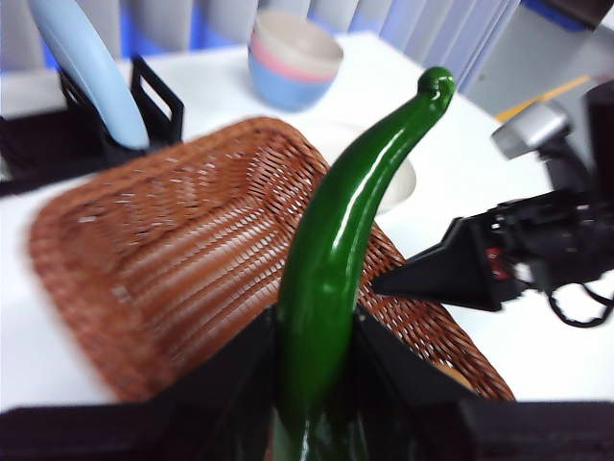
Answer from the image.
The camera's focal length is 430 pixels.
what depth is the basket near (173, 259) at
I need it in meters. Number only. 0.376
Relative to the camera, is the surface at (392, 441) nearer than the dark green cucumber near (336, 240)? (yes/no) yes
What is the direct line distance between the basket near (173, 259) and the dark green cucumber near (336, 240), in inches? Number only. 11.8
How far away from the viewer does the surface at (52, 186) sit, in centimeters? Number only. 49.1
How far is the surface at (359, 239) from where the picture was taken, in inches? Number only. 4.3
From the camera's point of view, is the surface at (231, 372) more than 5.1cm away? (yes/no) yes
